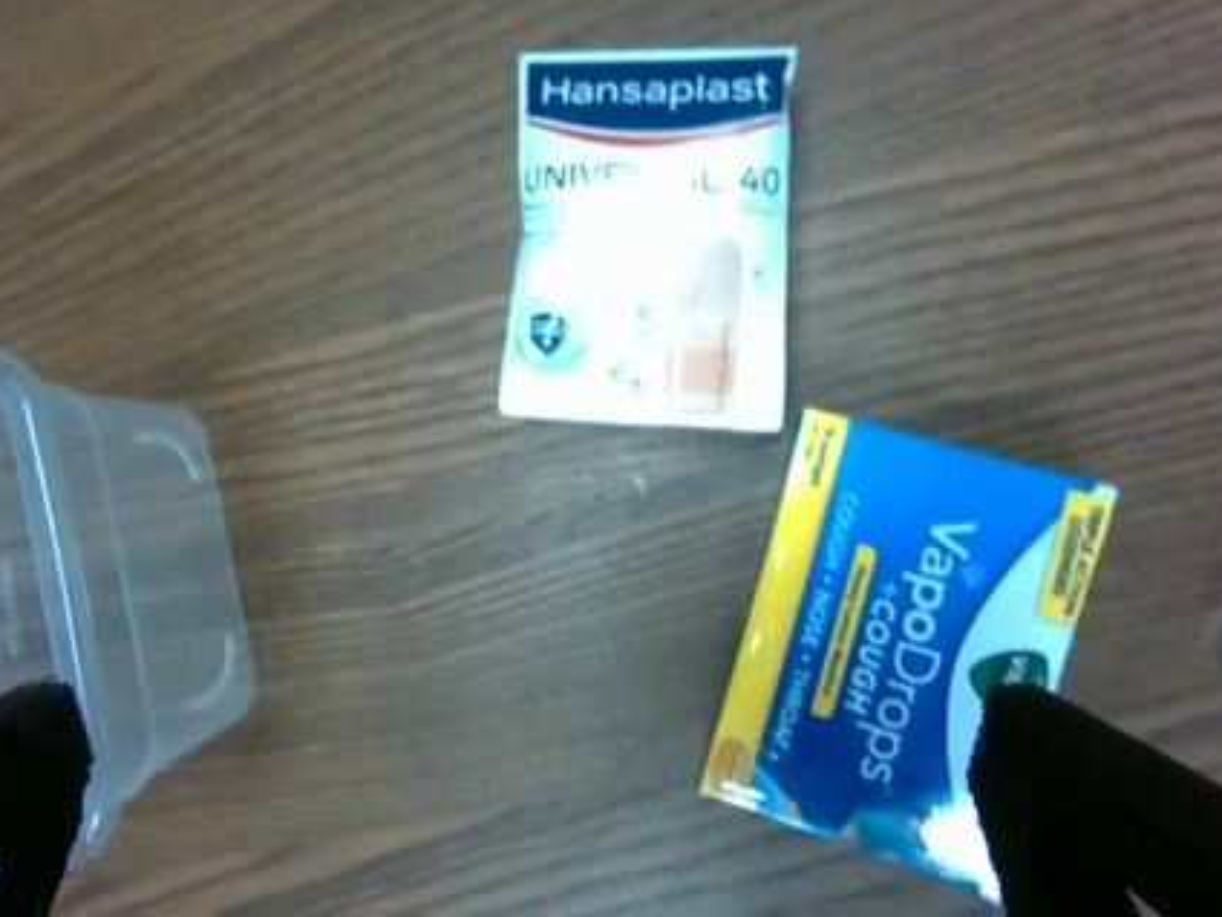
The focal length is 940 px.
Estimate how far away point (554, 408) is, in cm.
26.4
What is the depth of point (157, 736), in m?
0.250
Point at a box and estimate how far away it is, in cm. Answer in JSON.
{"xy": [938, 540], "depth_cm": 24.6}
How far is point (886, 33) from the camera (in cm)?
28.5
